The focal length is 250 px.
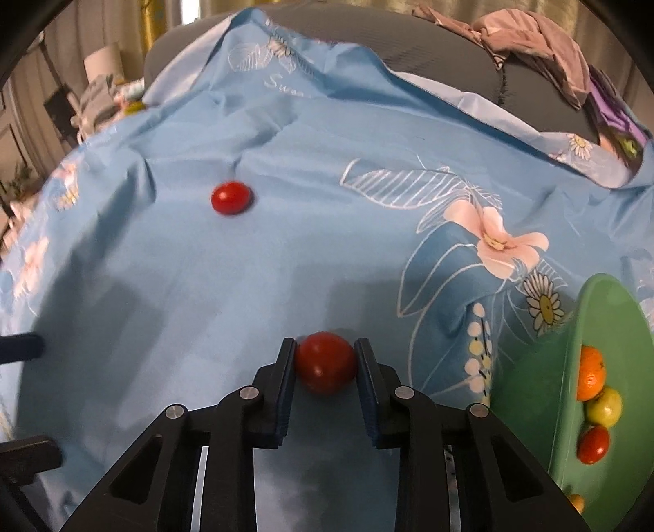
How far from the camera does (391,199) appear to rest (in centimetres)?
17.2

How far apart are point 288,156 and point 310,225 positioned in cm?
6.0

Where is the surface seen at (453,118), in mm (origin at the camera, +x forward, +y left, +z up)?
(320, -216, 273)

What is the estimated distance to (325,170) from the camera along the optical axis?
17.1 centimetres

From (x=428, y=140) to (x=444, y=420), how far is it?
12.15 inches

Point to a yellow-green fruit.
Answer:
(605, 407)

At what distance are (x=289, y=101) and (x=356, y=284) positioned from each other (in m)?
0.302

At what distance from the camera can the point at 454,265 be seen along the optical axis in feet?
0.422

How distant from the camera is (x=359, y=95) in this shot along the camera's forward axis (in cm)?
32.8

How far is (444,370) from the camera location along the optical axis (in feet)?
0.350

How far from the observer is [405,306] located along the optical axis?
146 mm

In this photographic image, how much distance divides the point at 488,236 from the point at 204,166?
0.757 ft

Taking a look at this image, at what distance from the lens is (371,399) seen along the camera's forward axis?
78mm

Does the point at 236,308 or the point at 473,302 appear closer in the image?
the point at 473,302

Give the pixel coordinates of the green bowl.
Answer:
[531,377]

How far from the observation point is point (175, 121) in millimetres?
269

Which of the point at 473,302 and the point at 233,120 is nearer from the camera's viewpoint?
the point at 473,302

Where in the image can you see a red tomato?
(594, 444)

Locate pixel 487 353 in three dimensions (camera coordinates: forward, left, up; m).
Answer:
(0.098, -0.077, -0.034)

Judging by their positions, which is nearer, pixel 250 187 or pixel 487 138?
pixel 250 187
